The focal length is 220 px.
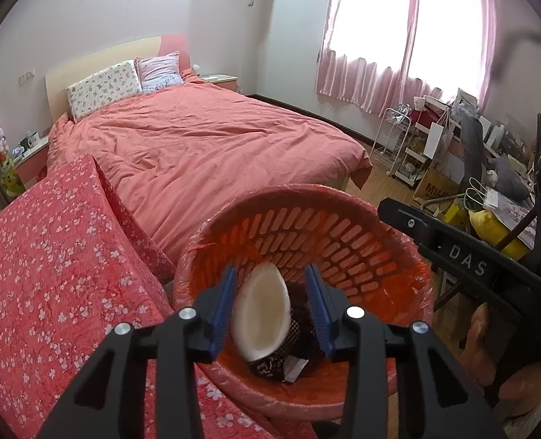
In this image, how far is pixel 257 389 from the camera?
134 millimetres

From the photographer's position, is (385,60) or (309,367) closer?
(309,367)

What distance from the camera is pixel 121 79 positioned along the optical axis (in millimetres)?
1265

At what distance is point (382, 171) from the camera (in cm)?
178.3

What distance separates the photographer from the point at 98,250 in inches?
7.11

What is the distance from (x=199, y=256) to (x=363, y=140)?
239.4 centimetres

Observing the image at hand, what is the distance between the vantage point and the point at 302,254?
366 mm

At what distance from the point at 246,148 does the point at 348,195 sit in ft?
2.047

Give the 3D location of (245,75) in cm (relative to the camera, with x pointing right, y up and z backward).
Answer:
(-33.8, 189.4, -249.1)

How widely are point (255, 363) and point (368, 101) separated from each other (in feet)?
7.393

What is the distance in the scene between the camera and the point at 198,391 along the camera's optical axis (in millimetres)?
114

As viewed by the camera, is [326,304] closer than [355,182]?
Yes

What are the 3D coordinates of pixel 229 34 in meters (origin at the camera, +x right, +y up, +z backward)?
(-0.486, 2.168, -1.912)

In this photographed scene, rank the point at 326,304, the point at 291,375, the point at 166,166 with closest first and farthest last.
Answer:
the point at 326,304
the point at 291,375
the point at 166,166

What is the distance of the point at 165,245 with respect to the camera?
0.495 m

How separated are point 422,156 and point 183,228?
5.977 ft

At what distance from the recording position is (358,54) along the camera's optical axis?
63.87 inches

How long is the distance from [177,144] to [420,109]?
5.475 ft

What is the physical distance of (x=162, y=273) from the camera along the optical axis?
462mm

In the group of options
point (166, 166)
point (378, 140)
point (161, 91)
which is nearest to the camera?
point (166, 166)

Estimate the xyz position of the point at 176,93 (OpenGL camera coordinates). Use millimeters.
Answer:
(-720, 963, -1402)

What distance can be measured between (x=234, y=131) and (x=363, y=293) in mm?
892

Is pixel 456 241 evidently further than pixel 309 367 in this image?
No
